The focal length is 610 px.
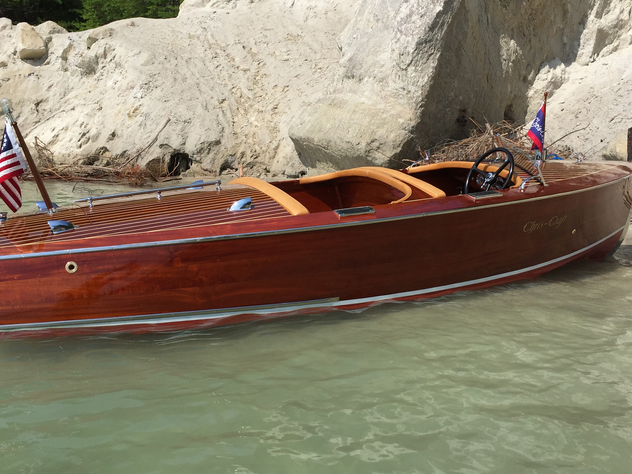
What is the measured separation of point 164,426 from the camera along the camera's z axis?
2.88 m

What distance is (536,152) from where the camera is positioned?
613 cm

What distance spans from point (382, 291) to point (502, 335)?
3.08 feet

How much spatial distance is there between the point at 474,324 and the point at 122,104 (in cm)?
1032

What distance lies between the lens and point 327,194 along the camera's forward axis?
5.46m

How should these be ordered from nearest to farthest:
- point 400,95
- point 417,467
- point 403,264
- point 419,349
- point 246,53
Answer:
point 417,467, point 419,349, point 403,264, point 400,95, point 246,53

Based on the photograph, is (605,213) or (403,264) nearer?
(403,264)

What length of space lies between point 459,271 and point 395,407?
6.47 feet

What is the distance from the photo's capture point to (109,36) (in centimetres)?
1361

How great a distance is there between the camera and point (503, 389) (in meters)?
3.21

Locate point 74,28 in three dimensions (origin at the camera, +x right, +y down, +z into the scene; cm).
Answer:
(-976, -841, 2473)

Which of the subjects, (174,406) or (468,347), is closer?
(174,406)

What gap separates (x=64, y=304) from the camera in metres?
3.78

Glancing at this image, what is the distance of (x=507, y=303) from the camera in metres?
4.68

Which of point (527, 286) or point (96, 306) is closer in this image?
point (96, 306)

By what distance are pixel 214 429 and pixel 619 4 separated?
466 inches

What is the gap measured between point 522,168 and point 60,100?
42.6 feet

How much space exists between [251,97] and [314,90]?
1377 mm

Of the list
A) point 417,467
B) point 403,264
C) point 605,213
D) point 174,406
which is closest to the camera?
point 417,467

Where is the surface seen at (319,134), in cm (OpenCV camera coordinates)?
(6, -162, 955)

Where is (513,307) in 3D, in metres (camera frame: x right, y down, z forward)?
(1.49, 0.53, 4.56)

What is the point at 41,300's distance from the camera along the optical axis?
3.76 metres

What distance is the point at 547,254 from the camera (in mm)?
5366
